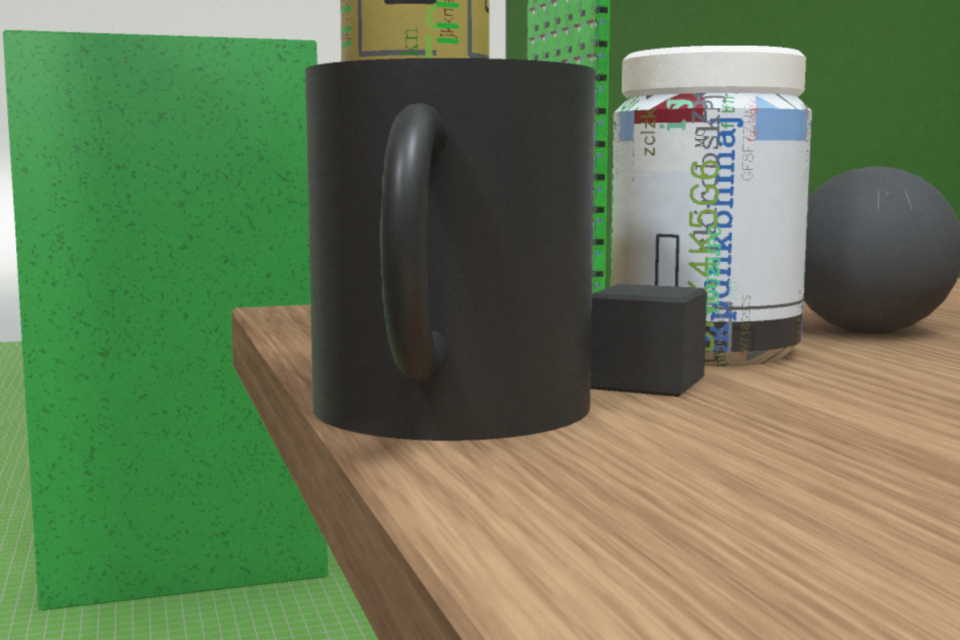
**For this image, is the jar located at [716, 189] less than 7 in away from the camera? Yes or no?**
No.

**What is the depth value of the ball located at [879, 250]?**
15.9 in.

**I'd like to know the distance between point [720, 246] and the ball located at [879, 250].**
3.3 in.

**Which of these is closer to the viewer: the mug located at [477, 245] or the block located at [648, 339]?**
The mug.

